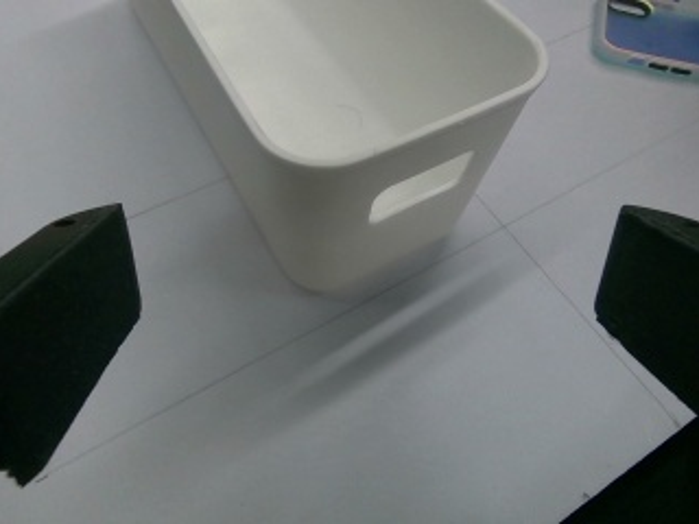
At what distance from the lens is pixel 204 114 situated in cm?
20.8

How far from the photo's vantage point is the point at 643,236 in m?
0.08

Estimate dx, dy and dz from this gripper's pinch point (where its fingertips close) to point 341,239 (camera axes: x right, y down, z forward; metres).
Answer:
(-0.004, -0.003, 0.054)

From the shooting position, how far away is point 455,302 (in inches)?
8.30

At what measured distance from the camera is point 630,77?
287 millimetres

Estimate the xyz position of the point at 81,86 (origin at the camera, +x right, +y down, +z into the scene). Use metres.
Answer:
(-0.153, -0.100, 0.265)

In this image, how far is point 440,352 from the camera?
0.653 feet

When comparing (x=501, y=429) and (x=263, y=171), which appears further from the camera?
(x=501, y=429)

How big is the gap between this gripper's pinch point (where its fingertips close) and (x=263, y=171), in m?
0.05

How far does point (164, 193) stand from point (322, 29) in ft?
0.45

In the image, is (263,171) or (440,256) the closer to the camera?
(263,171)

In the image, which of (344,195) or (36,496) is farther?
(36,496)

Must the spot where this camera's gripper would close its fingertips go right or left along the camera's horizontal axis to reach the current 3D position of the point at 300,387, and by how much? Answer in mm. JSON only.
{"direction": "left", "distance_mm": 21}

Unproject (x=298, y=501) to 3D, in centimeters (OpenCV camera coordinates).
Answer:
(-1.8, 8.6, 16.9)

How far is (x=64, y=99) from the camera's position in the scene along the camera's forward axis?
0.852ft

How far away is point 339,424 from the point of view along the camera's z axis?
0.600 feet

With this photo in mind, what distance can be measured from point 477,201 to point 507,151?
1.54 inches

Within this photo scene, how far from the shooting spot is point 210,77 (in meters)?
0.15

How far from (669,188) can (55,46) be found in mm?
356

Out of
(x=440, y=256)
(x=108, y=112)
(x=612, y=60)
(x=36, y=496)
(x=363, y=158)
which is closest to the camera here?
(x=363, y=158)

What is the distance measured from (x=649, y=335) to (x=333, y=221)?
0.304ft

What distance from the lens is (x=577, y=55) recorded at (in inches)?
11.61

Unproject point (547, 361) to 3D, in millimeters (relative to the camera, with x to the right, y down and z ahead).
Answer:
(82, 42, 200)

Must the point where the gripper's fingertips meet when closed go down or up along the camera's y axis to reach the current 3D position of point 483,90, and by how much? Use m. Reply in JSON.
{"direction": "up", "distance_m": 0.060}

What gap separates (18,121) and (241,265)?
155mm

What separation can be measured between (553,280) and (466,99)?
0.09 metres

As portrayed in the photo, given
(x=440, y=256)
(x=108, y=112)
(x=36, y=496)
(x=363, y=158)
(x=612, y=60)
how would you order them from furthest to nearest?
(x=612, y=60) → (x=108, y=112) → (x=440, y=256) → (x=36, y=496) → (x=363, y=158)
